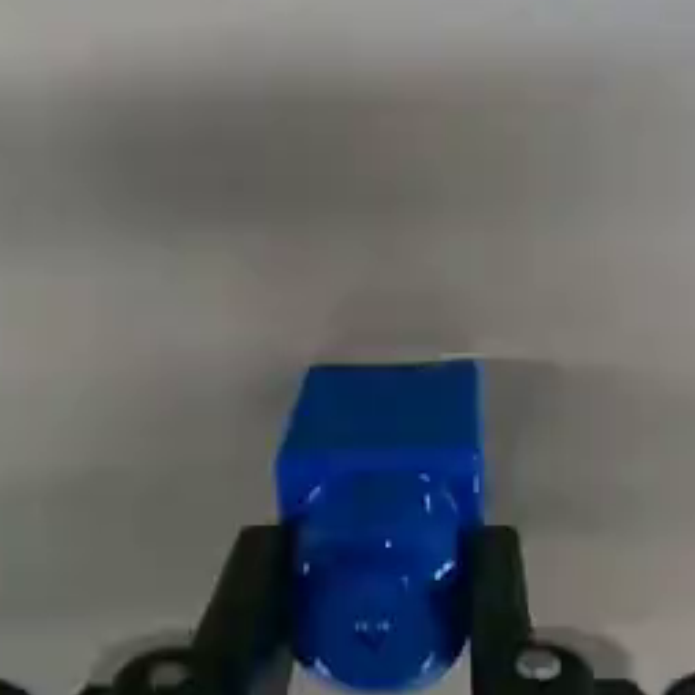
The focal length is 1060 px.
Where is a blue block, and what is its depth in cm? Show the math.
Position in the image: (381, 444)
Endpoints: (292, 529), (478, 523)
Apparent span = √((478 - 292)² + (529 - 523)²) = 186 px
True span ≈ 2.6 cm
Depth = focal length × true span / apparent span = 1060 × 2.6 / 186 = 14.8 cm
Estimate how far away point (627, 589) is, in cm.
19.4
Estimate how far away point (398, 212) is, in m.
0.18
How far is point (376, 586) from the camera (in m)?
0.14
